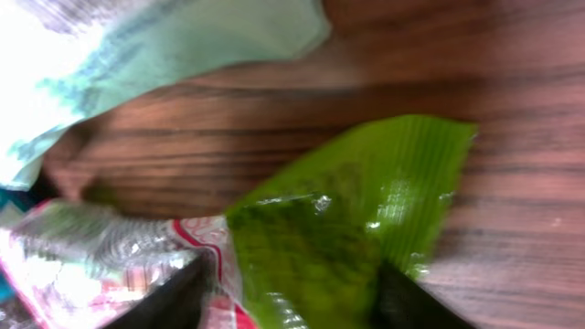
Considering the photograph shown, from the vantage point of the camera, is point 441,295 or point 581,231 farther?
point 441,295

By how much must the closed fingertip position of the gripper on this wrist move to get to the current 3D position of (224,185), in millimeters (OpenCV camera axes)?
(-22, -27, 5)

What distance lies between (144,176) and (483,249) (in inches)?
4.44

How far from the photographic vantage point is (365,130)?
7.3 cm

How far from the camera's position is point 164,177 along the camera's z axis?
0.106 m

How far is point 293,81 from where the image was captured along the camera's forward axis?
7.6 cm

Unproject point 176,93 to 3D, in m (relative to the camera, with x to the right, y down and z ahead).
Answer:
(-0.034, -0.021, 0.089)

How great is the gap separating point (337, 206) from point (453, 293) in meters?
0.049

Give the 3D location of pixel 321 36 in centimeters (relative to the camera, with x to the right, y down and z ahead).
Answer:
(0.7, -3.0, 6.9)

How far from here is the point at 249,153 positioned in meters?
0.090

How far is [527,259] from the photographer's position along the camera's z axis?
79 mm

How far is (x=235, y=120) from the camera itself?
8.7 centimetres

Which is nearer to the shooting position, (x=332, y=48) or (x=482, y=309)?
(x=332, y=48)

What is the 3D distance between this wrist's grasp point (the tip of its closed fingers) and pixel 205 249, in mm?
28

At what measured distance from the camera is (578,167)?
0.215 feet

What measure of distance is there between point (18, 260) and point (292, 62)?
4.90 inches

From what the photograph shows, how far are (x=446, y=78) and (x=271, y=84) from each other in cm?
4.2

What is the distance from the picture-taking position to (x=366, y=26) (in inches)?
2.57

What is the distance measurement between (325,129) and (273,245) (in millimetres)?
36

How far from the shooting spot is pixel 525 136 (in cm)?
6.6

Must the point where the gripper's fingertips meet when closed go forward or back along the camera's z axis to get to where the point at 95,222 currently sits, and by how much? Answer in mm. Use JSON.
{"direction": "forward", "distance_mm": 18}

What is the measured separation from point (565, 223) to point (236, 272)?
0.086m

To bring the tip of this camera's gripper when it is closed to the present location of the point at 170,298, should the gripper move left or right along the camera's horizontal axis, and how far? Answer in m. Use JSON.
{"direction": "left", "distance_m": 0.027}

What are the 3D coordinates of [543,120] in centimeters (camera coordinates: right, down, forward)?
(5.5, -0.9, 6.3)

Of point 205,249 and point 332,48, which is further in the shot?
point 205,249
